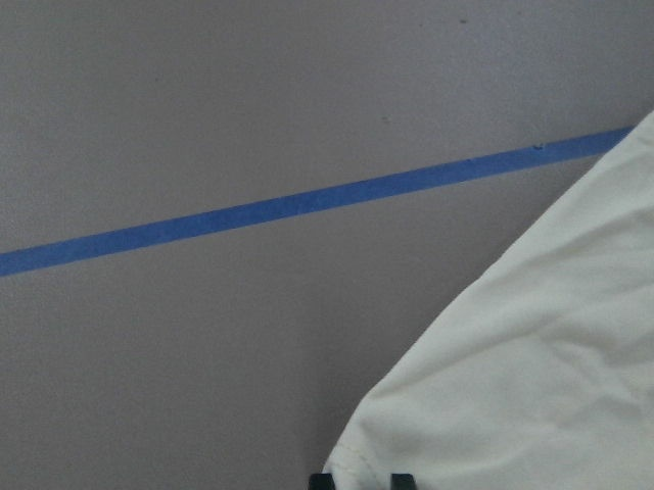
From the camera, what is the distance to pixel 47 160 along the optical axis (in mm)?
207

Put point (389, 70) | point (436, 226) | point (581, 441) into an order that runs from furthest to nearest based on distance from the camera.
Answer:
point (389, 70)
point (436, 226)
point (581, 441)

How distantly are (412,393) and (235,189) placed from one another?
10.8 cm

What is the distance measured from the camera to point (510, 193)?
7.82 inches

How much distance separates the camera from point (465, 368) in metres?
0.171

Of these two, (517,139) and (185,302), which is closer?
(185,302)

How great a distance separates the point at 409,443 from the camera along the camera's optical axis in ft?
0.528

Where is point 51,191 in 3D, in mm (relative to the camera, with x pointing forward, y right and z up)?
(201, -117, 24)

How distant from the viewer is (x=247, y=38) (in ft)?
0.759

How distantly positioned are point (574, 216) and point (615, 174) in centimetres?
2.9

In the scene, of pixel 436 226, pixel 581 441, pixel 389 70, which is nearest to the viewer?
pixel 581 441

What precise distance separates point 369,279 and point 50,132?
15.7 centimetres

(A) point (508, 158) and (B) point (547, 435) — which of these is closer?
(B) point (547, 435)

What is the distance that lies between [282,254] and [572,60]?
0.544 ft

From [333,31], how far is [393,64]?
35mm

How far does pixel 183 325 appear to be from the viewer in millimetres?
180

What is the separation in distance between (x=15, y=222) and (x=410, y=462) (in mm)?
181

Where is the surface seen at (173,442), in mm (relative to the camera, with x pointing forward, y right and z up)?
(165, -54, -68)

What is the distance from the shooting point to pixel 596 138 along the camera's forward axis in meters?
0.208

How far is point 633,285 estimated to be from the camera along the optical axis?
181 millimetres

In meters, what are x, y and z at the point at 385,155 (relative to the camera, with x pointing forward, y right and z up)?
(0.206, 0.025, 0.040)

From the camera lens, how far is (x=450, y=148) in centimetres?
20.7

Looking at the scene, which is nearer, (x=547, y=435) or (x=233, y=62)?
(x=547, y=435)
